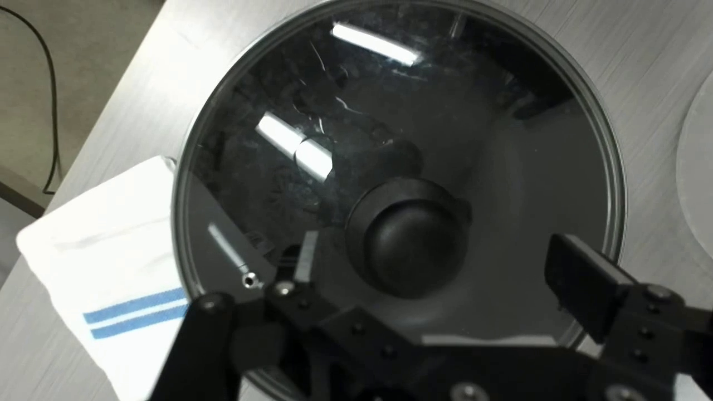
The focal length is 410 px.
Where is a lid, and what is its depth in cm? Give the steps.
Pixel: (327, 184)
Edge pixels: (180, 164), (621, 175)
Size in pixels = sqrt((621 - 180)^2 + (175 - 164)^2) = 441 px
Physical size: about 22.9 cm
Distance = focal length * physical size / size in pixels = 410 * 22.9 / 441 = 21.3 cm
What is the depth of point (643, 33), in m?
0.310
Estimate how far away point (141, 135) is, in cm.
32.0
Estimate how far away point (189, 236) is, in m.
0.225
